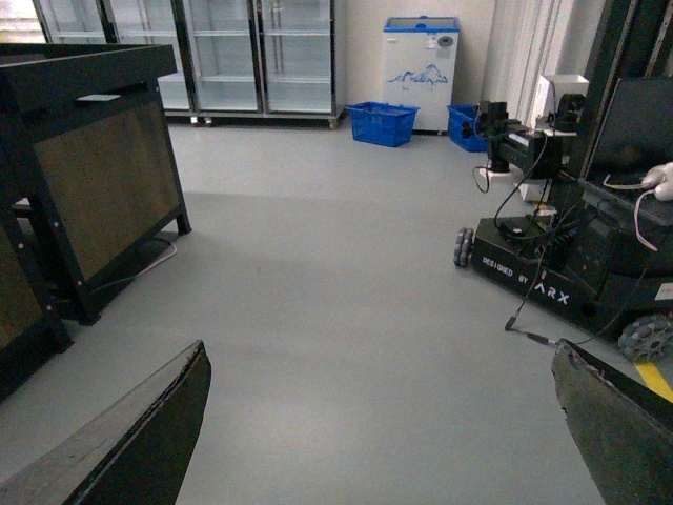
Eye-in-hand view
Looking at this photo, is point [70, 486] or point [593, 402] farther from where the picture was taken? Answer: point [593, 402]
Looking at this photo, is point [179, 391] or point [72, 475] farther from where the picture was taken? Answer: point [179, 391]
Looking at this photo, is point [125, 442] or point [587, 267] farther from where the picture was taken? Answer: point [587, 267]
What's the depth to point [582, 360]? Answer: about 3.5 inches
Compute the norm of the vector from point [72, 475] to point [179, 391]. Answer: about 0.9 inches
